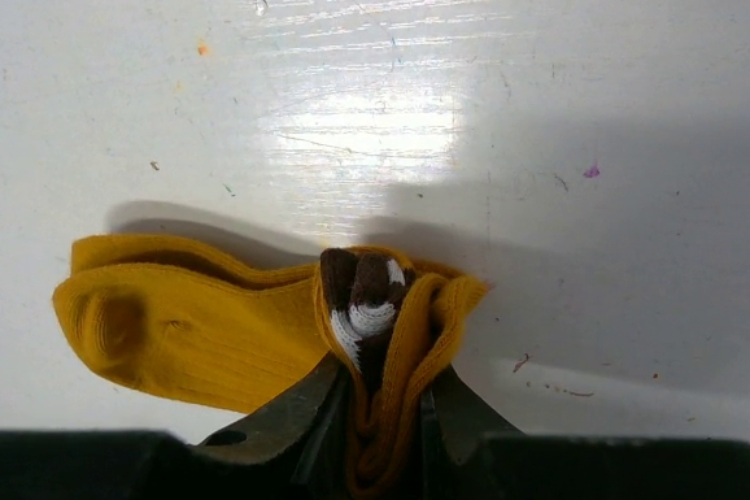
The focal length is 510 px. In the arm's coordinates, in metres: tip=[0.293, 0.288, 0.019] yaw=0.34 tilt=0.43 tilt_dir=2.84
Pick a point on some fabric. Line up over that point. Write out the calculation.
Fabric: at (162, 313)
Going straight down, the gripper lands at: (401, 327)
Error right in the picture ≈ -0.087 m
Error up in the picture ≈ -0.011 m, ignoring height (the point only appears above the landing spot because of the viewpoint)
Picture right, in the arm's axes = (cos(yaw), sin(yaw)) = (cos(0.34), sin(0.34)) = (0.943, 0.333)
Picture up, in the arm's axes = (-sin(yaw), cos(yaw)) = (-0.333, 0.943)
Move = error right × picture right + error up × picture up = -0.087 × (0.943, 0.333) + (-0.011) × (-0.333, 0.943) = (-0.078, -0.039) m
New position = tip + move = (0.293, 0.288) + (-0.078, -0.039) = (0.215, 0.249) m
Length of the move = √((-0.078)² + (-0.039)²) = 0.087 m
Already lined up (within 0.02 m)? 0.087 ≥ 0.02, so no
